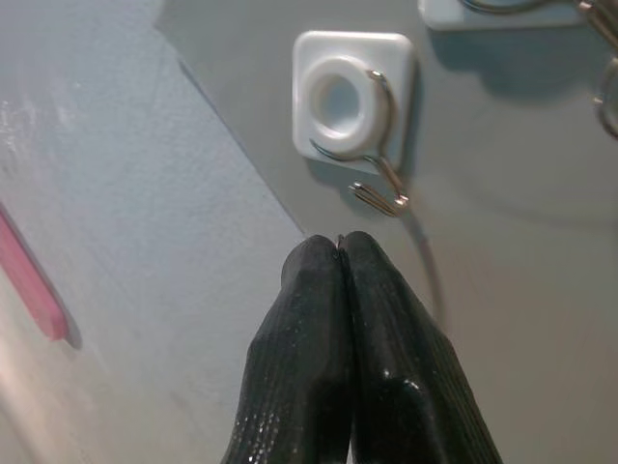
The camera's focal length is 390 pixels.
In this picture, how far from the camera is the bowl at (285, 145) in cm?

I don't see any bowl in this image.

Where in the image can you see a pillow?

This image doesn't seem to have a pillow in it.

Point to a hook.

(390, 178)

Tell me the distance from the viewpoint to the point at (302, 108). (in cm)

Relative to the camera, the point at (302, 108) sits at a depth of 13 cm.

